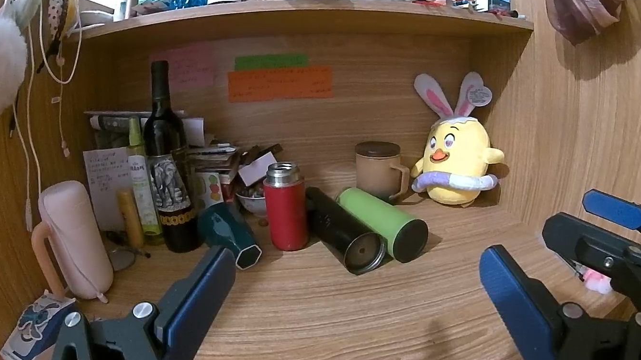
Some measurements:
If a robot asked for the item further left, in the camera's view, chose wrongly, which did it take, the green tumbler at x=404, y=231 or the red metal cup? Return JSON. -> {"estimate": "the green tumbler"}
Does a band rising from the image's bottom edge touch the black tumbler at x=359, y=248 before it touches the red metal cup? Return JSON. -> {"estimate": "yes"}
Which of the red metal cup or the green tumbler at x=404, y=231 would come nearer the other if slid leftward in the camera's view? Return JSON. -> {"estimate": "the green tumbler"}
